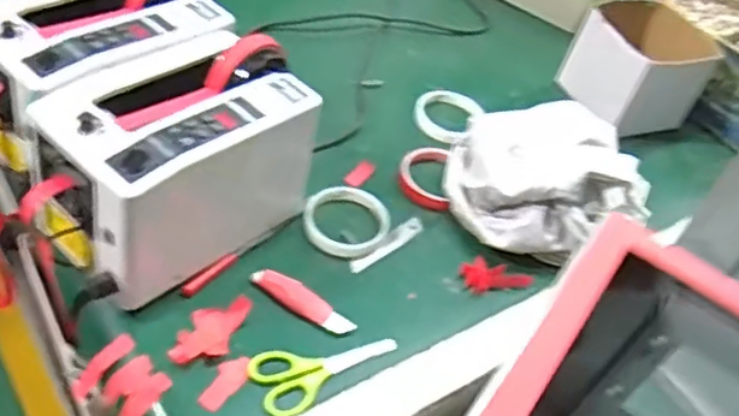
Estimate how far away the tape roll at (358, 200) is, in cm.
75.4
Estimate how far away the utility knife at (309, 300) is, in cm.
68.0
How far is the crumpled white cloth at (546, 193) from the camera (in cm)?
79.2
